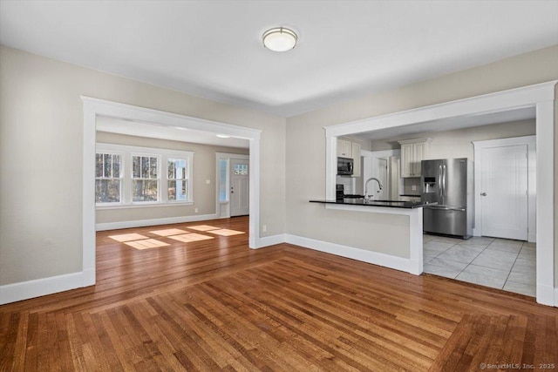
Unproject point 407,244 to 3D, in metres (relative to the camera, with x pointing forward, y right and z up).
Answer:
(3.66, 1.77, -0.80)

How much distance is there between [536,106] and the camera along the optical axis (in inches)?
107

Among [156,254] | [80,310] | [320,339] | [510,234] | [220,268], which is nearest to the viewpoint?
[320,339]

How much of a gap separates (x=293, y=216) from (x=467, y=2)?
13.0 ft

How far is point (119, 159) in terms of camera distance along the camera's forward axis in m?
7.08

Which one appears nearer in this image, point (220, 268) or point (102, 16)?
point (102, 16)

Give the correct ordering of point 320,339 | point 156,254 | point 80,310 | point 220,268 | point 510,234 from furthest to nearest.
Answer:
point 510,234, point 156,254, point 220,268, point 80,310, point 320,339

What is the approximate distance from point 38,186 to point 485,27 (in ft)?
15.1

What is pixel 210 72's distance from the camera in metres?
3.27

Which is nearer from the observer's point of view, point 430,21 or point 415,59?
point 430,21

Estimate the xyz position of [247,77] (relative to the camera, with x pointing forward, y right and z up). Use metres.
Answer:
(3.40, -0.41, 1.39)

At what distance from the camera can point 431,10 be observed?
2.12 meters

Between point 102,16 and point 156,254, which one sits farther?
point 156,254

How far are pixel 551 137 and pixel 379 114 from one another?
6.13ft

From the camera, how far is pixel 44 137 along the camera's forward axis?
9.39 feet

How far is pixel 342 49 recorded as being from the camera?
2713mm

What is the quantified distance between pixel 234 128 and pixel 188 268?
234 centimetres

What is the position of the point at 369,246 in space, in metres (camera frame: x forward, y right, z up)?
(4.10, 1.39, -0.94)

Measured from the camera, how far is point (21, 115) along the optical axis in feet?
8.97

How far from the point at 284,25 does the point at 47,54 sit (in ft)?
8.36

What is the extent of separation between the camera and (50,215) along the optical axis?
2.90 m

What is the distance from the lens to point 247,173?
32.8ft

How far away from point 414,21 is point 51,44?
11.2 feet
